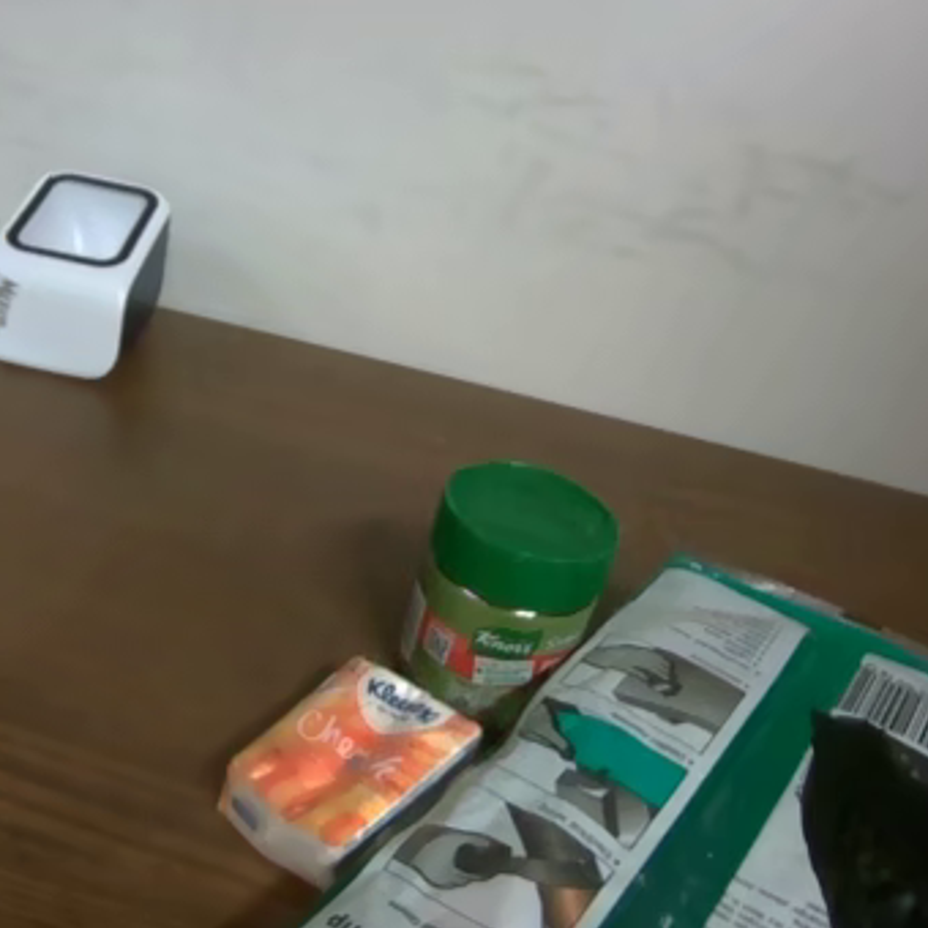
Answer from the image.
Tip to tip, the small orange tissue pack at 372,741 measures about 7.8 centimetres.
The green-lidded jar at 525,536 lies at a distance from the small orange tissue pack at 372,741 of about 8.6 centimetres.
The image puts the green-lidded jar at 525,536 at a depth of 30.7 centimetres.
